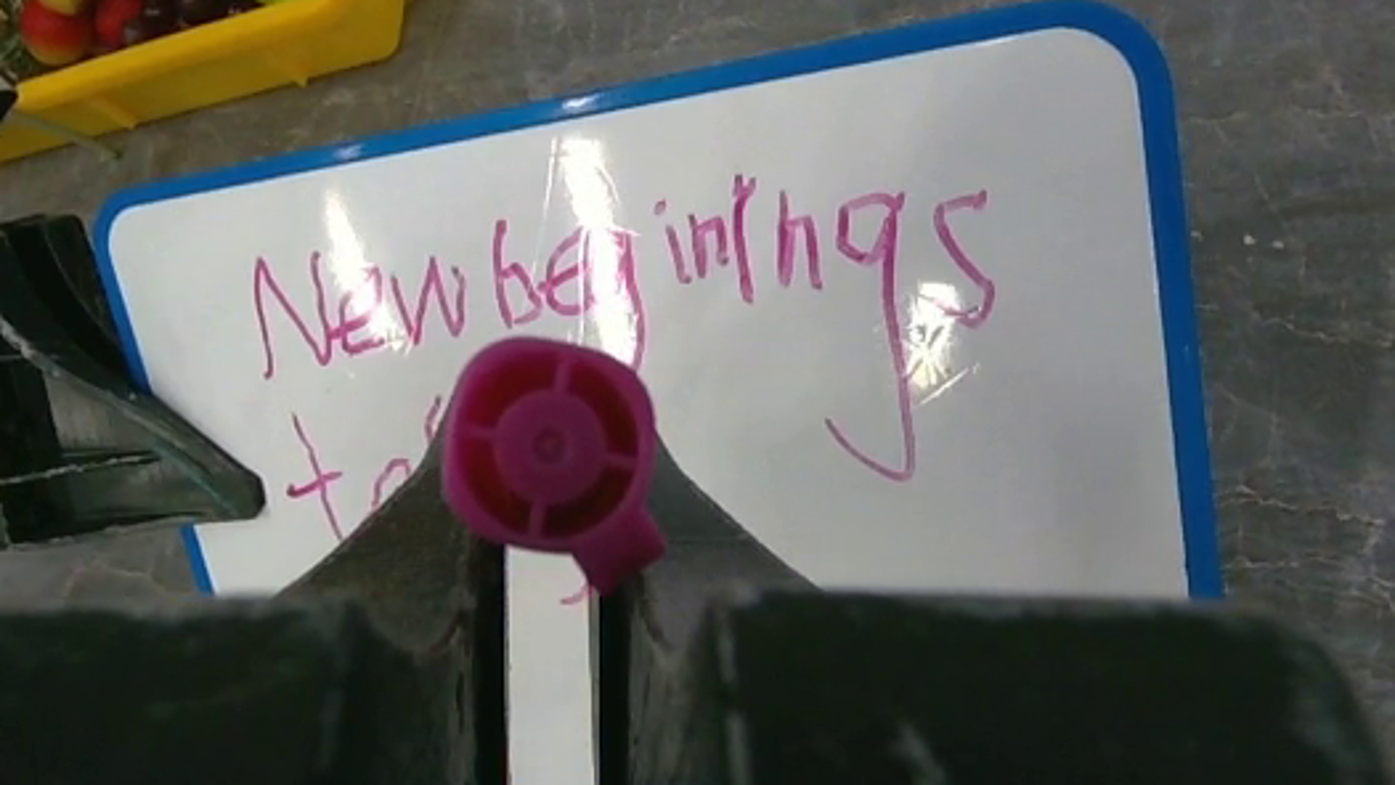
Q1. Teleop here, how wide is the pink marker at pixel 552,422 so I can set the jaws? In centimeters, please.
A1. Something like 1.6 centimeters.

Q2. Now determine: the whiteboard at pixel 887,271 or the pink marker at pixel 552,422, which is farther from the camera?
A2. It's the whiteboard.

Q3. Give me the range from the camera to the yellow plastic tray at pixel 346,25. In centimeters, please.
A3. The camera is 47.8 centimeters from the yellow plastic tray at pixel 346,25.

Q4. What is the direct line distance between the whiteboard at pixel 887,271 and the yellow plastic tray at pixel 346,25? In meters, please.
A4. Estimated: 0.323 meters.

